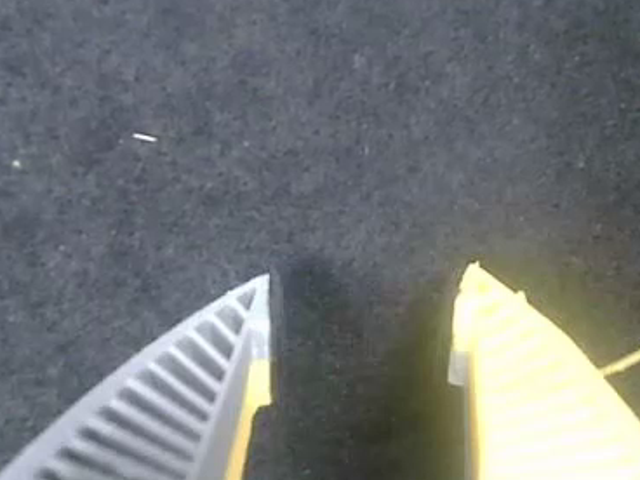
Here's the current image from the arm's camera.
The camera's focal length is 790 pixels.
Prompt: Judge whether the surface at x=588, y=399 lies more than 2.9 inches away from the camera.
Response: Yes.

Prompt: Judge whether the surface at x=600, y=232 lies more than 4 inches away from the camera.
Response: Yes.

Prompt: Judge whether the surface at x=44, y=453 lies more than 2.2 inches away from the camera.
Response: Yes.

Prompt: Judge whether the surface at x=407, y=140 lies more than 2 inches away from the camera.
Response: Yes.

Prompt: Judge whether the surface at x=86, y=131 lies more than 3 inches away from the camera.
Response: Yes.

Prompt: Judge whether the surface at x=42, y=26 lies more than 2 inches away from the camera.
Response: Yes.

